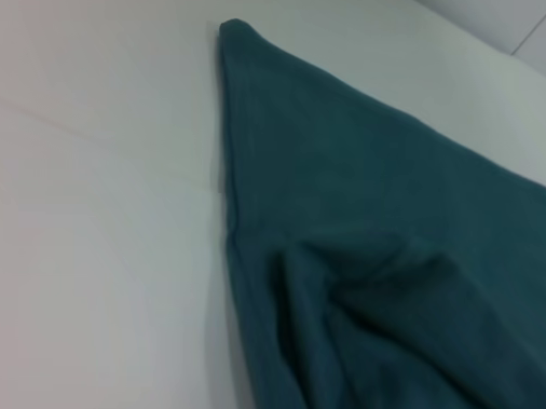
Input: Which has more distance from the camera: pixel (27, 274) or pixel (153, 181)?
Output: pixel (153, 181)
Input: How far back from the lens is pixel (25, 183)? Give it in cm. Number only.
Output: 27.4
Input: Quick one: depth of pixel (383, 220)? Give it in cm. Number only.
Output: 40.5
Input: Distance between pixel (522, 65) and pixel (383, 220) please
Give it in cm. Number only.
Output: 60.6
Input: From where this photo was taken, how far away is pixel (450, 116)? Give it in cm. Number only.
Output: 60.9
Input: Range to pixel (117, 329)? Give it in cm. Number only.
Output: 24.6
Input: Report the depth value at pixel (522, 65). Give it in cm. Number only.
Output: 90.7
